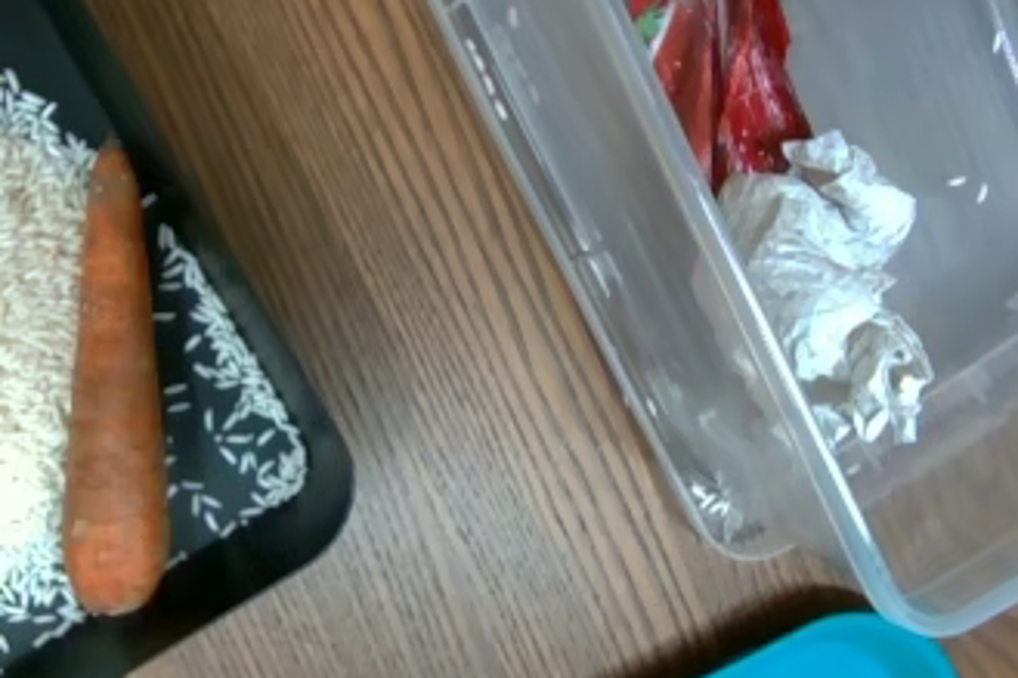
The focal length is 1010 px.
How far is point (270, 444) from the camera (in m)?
0.301
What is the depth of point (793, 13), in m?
0.318
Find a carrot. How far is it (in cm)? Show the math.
Position in the image: (112, 515)
Opposite edges: (116, 147), (116, 611)
Span in pixels = 611 − 147 = 464 px
Physical span ≈ 12.5 cm
Depth = focal length × physical span ÷ span in pixels = 1010 × 12.5 ÷ 464 = 27.2 cm
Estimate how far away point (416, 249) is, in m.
0.306
